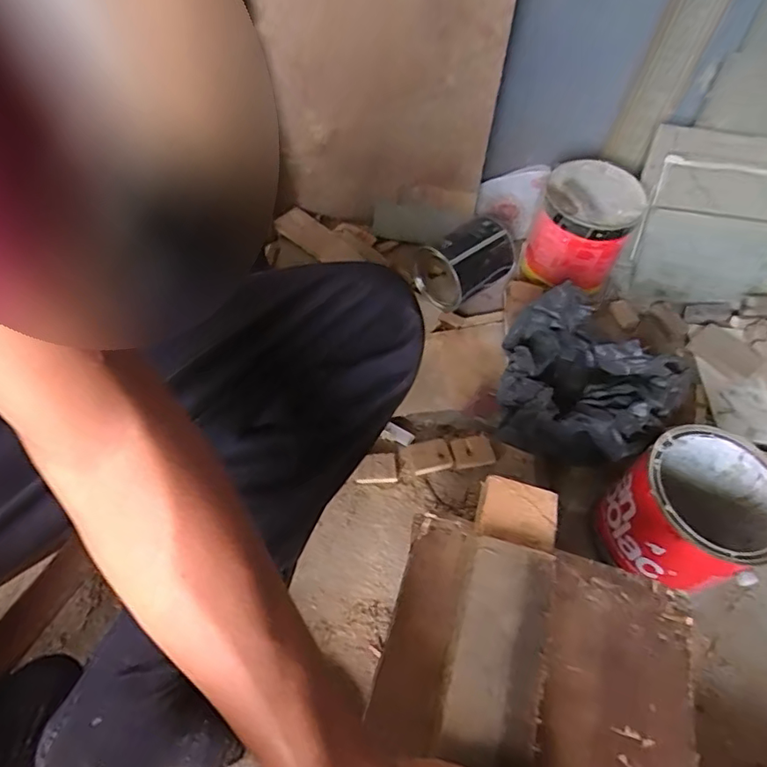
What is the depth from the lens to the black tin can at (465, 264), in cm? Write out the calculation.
Edges: (417, 292), (508, 230)
Actual size across the line of sight: about 17.4 cm
Size in the image = sqrt((508 - 417)^2 + (292 - 230)^2) = 110 px
Focal length: about 550 px
Distance = focal length * actual size / size in the image = 550 * 17.4 / 110 = 87.0 cm
